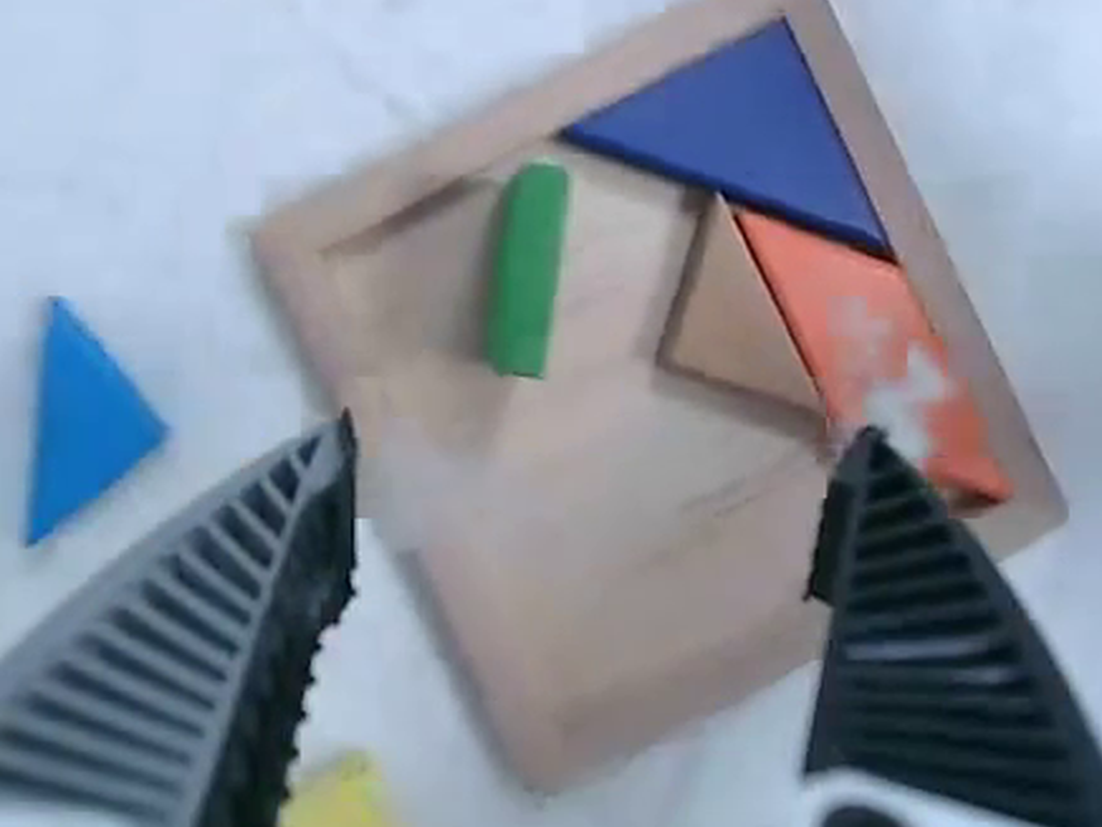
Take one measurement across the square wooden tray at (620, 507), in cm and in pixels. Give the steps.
Real span ~ 12.5 cm
Edge pixels: (521, 89), (806, 659)
Span in pixels = sqrt((806 - 521)**2 + (659 - 89)**2) = 637 px
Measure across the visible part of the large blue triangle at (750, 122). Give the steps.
Real span ~ 3.5 cm
Edge pixels: (725, 193), (785, 24)
Span in pixels = sqrt((785 - 725)**2 + (193 - 24)**2) = 179 px
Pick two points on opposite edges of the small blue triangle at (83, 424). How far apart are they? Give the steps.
Real span ~ 2.3 cm
Edge pixels: (38, 421), (164, 432)
Span in pixels = sqrt((164 - 38)**2 + (432 - 421)**2) = 126 px
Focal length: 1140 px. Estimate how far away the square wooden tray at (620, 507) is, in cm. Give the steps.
Distance = focal length * real span / span in pixels = 1140 * 12.5 / 637 = 22.4 cm
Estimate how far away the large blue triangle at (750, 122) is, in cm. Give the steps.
Distance = focal length * real span / span in pixels = 1140 * 3.5 / 179 = 22.3 cm
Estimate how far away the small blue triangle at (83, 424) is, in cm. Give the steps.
Distance = focal length * real span / span in pixels = 1140 * 2.3 / 126 = 20.8 cm
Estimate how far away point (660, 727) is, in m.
0.224
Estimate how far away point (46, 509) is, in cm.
21.5
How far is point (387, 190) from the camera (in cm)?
22.2
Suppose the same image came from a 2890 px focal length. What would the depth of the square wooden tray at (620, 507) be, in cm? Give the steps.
Distance = focal length * real span / span in pixels = 2890 * 12.5 / 637 = 56.7 cm
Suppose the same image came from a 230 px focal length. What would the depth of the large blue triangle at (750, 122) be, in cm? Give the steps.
Distance = focal length * real span / span in pixels = 230 * 3.5 / 179 = 4.5 cm
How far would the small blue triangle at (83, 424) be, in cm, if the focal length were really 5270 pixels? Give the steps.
Distance = focal length * real span / span in pixels = 5270 * 2.3 / 126 = 96.2 cm
